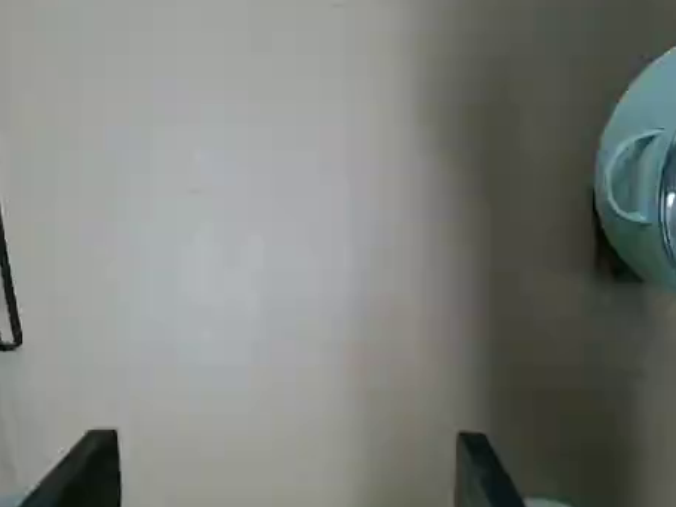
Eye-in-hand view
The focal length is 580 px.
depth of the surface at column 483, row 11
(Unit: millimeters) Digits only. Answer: 526
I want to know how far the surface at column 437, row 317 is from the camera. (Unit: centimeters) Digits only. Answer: 60.1
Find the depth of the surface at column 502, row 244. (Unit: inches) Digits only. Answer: 22.9
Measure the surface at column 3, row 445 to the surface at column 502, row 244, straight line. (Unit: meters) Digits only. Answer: 0.596
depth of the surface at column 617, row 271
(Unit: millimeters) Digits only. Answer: 587
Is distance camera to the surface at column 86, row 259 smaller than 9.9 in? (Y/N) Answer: N
